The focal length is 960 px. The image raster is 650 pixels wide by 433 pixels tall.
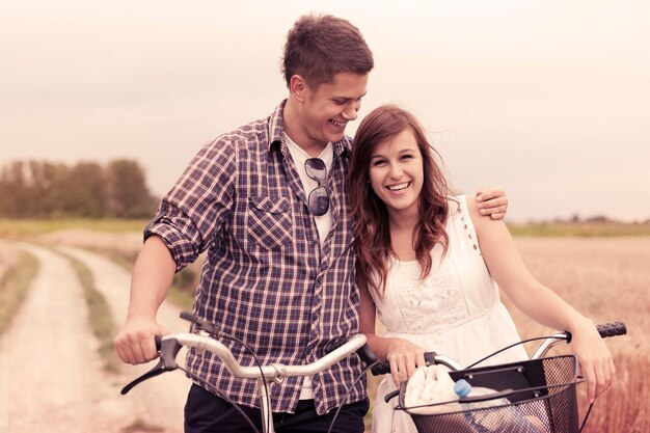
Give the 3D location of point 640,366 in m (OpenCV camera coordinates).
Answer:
(1.93, 0.91, 5.89)

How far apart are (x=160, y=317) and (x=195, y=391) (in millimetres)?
12473

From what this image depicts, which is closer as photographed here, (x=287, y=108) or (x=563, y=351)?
(x=287, y=108)

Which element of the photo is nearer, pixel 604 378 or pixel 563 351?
pixel 604 378

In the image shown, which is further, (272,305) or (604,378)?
(272,305)

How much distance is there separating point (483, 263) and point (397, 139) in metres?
0.54

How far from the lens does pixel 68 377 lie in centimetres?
1272

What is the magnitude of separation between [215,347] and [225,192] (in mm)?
833

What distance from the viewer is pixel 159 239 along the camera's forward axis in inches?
126

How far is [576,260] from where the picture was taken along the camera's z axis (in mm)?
13164

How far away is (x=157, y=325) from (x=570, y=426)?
1.20m

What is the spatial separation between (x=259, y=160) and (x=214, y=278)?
455mm

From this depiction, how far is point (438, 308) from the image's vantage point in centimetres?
349

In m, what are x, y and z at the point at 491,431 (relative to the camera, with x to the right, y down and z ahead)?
(0.43, 0.56, 2.50)

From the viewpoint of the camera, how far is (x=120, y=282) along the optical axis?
2156 centimetres

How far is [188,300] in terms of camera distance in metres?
16.3

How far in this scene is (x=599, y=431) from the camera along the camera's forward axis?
19.1ft

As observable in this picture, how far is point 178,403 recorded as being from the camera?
10.6m

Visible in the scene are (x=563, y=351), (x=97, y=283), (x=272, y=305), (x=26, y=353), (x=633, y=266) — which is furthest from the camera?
(x=97, y=283)

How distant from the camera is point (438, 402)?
2.54m

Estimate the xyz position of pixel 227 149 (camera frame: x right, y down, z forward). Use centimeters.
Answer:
(-35, -24, 344)

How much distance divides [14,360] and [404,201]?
12759mm

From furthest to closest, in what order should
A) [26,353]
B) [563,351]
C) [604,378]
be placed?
[26,353] → [563,351] → [604,378]
